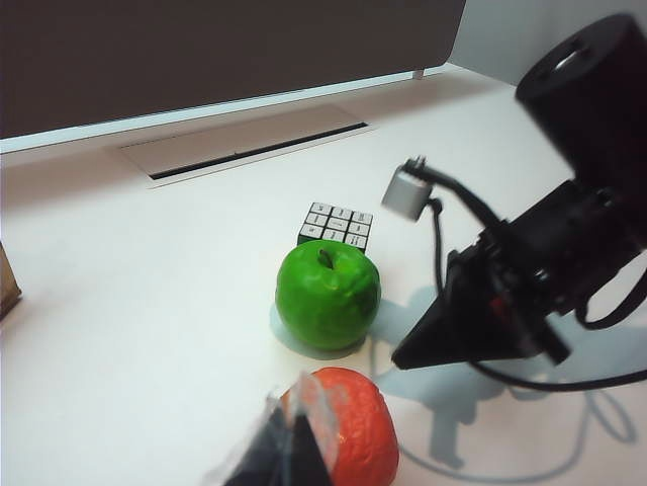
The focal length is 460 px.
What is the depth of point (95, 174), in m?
0.513
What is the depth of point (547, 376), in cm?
36.3
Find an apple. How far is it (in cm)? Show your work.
Location: (329, 291)
Edges: (316, 348), (337, 242)
Size in the image = √((337 - 316)² + (348 - 242)²) = 108 px
Actual size ≈ 8.0 cm
Distance from the camera = focal length × actual size / size in the image = 460 × 8.0 / 108 = 34.1 cm
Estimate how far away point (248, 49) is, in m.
0.666
